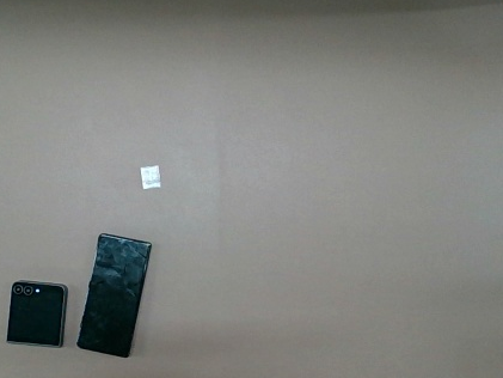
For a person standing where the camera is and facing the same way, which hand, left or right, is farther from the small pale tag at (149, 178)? right
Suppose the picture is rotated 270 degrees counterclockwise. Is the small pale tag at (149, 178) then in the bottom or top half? top
